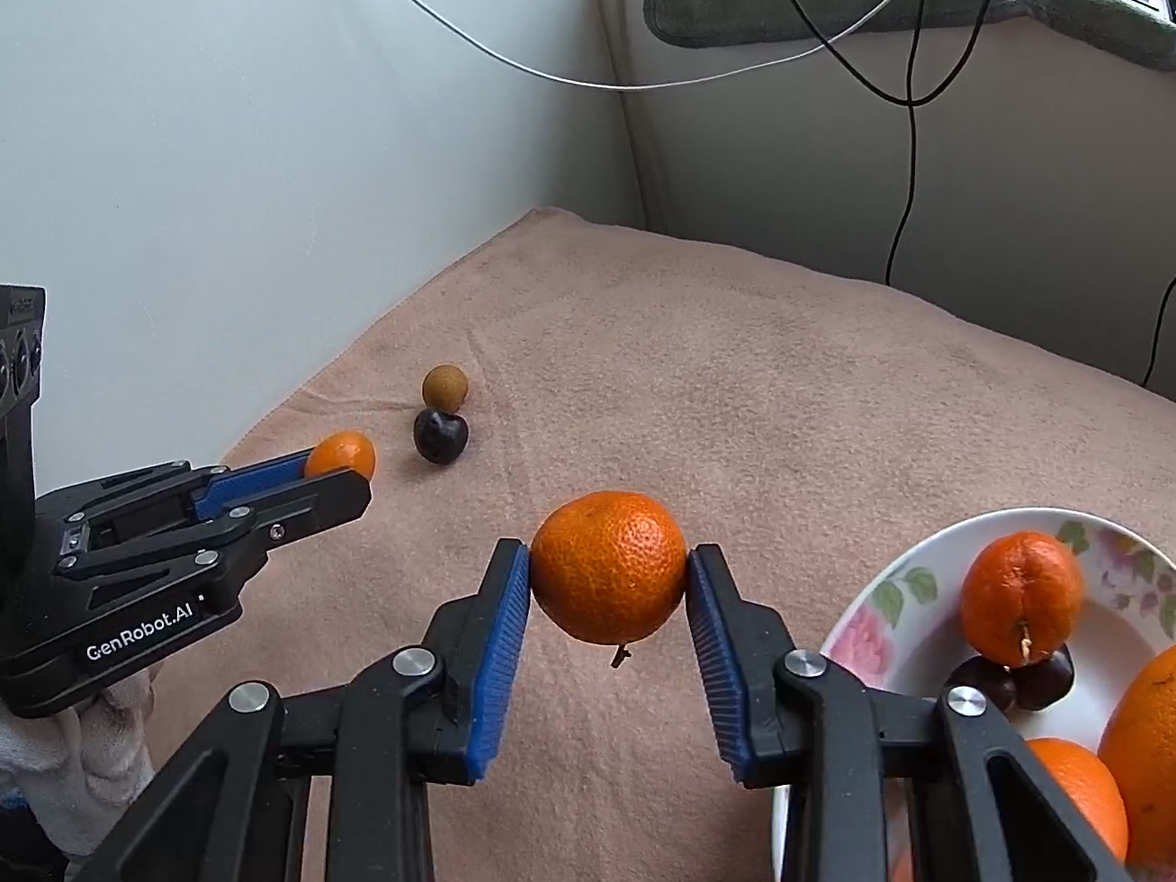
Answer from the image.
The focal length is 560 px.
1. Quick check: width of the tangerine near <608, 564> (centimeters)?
3.6 centimeters
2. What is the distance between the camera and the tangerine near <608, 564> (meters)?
0.112 meters
